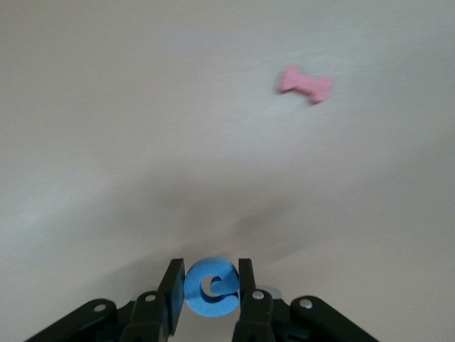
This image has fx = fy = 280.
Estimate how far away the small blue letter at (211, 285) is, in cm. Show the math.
Physical size: about 3.1 cm
Edges: (211, 257), (211, 316)
Size in pixels = 316 - 257 = 59 px
Distance from the camera = focal length * physical size / size in pixels = 280 * 3.1 / 59 = 14.7 cm
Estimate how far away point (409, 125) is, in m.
0.188
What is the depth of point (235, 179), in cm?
19.4
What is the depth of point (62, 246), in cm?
20.1
